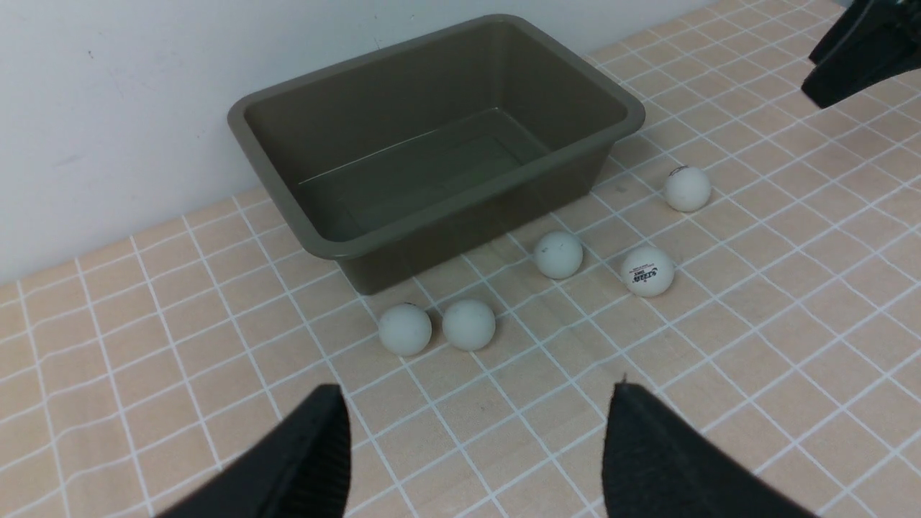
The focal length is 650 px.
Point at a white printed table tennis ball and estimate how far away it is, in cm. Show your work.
Pixel: (647, 270)
Edge pixels: (625, 260), (670, 283)
Size in pixels = sqrt((670 - 625)**2 + (283 - 260)**2) = 51 px
Physical size ~ 3.8 cm
Depth = focal length * physical size / size in pixels = 650 * 3.8 / 51 = 48.4 cm
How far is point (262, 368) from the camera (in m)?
0.49
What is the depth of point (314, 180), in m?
0.63
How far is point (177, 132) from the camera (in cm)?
56.6
